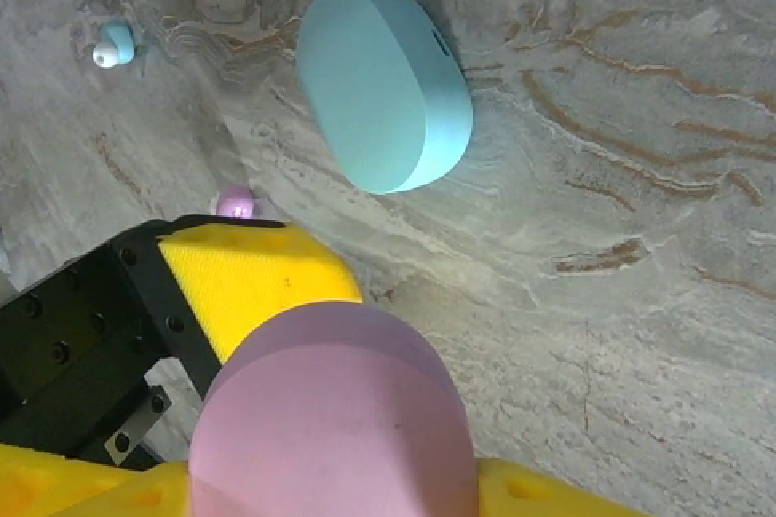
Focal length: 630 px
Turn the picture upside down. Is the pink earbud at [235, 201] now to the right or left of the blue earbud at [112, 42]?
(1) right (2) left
(2) left
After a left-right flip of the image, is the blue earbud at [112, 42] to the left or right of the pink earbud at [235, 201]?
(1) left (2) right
(2) right
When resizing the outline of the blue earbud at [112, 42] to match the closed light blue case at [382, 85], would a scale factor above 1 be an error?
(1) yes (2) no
(2) no
